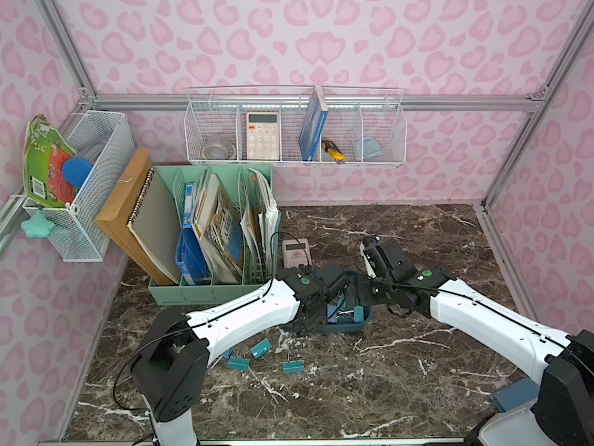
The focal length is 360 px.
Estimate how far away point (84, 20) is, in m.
0.830
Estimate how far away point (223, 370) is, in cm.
88.0
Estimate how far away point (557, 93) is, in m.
0.934
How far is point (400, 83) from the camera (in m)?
0.963
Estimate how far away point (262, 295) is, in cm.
56.8
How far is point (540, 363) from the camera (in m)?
0.449
